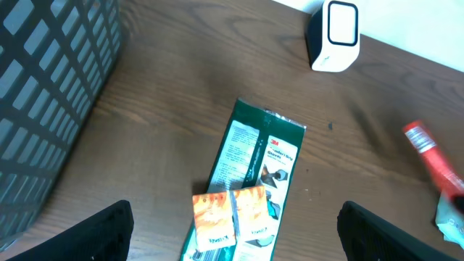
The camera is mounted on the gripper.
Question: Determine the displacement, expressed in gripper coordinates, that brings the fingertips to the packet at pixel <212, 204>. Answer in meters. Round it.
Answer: 0.03 meters to the left / 0.17 meters down / 0.19 meters forward.

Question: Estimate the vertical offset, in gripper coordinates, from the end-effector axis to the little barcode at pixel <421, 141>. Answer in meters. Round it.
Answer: 0.08 meters down.

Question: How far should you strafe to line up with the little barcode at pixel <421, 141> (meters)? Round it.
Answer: 0.25 meters to the right.

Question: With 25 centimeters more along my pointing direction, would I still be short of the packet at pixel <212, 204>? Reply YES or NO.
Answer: NO.

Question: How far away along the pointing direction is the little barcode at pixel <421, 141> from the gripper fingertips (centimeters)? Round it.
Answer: About 21 centimeters.

